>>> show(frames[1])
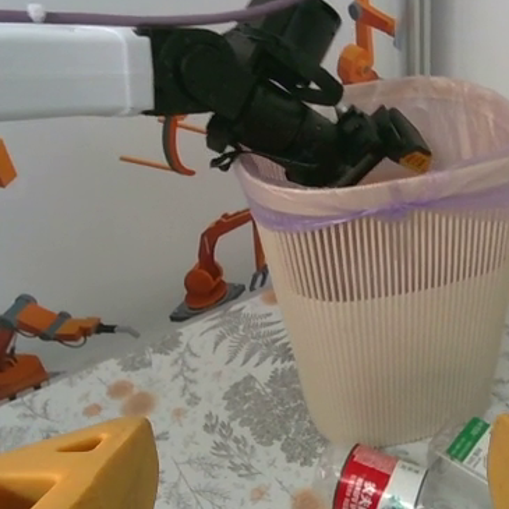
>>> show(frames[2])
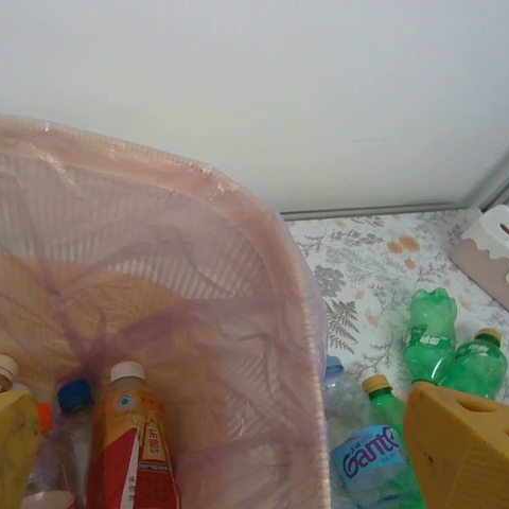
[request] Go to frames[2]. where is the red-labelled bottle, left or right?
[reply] left
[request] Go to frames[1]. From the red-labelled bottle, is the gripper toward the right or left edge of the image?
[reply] left
